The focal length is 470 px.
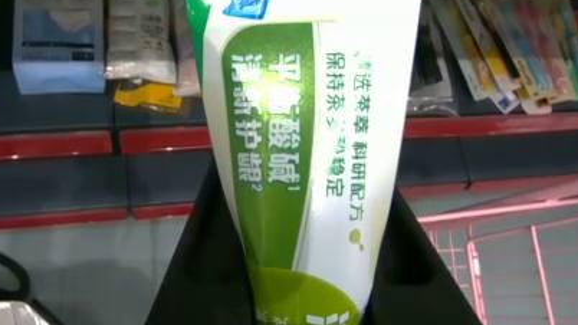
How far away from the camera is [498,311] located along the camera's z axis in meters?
1.308

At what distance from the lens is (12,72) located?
651mm

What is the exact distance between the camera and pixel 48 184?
0.992 meters

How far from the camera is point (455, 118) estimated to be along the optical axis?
0.822 metres

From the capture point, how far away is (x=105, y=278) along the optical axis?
1.071m

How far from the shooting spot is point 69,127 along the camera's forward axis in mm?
659

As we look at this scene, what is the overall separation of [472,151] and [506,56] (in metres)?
0.454

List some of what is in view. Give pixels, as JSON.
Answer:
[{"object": "pink wire cart", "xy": [555, 281]}]

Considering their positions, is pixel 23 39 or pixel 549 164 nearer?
pixel 23 39

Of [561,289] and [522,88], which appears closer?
[522,88]

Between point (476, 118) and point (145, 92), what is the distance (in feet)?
1.833

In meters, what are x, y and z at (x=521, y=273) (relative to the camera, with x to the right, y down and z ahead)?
(0.632, 0.307, 1.343)

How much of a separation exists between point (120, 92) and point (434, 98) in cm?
50.6

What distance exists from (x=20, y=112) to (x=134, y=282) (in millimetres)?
569

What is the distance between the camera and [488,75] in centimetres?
84.5

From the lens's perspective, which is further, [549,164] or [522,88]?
[549,164]

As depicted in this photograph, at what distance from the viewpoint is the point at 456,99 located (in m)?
0.824

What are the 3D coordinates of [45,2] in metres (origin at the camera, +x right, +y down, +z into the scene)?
(-0.353, -0.232, 0.648)
